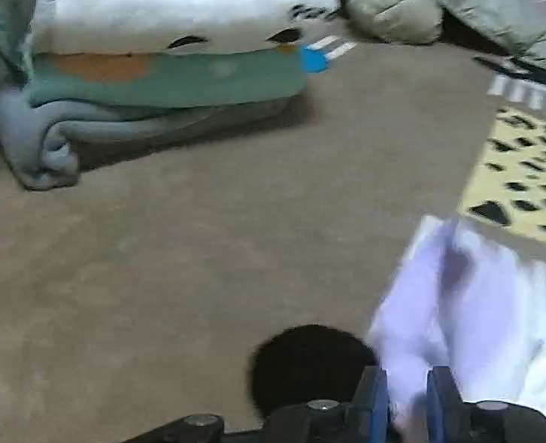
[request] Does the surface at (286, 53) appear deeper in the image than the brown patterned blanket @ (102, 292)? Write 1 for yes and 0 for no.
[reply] 1
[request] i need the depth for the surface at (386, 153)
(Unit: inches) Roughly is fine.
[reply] About 16 in from the camera.
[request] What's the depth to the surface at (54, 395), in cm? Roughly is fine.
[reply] The surface at (54, 395) sits about 20 cm away.
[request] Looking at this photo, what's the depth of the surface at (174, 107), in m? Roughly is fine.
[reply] Its depth is about 0.35 m.
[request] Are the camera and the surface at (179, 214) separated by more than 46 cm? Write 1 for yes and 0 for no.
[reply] 0
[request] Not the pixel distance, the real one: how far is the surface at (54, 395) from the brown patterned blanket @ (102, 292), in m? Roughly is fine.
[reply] The distance is about 0.06 m.
